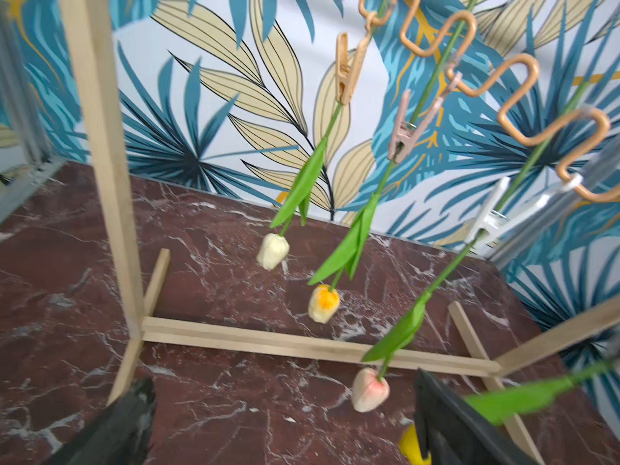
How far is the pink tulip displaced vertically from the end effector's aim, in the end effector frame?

down 229 mm

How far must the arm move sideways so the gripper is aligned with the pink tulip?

right 107 mm

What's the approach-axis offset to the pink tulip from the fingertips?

156 mm

